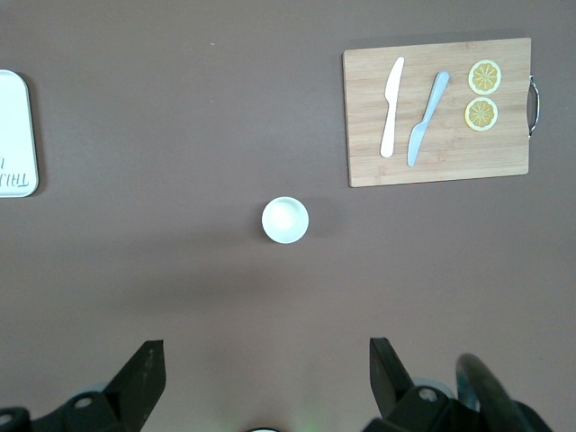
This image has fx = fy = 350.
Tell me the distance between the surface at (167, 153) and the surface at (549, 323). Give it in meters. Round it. Best guess: 0.81 meters.
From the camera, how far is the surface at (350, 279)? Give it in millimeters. Close to 671 millimeters.
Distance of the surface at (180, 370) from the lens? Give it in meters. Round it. 0.69 meters or so.
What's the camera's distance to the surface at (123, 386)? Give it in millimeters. I'd say 113 millimeters.
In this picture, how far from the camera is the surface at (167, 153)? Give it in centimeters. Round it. About 63 centimeters from the camera.
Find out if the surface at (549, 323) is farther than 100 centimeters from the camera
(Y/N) N
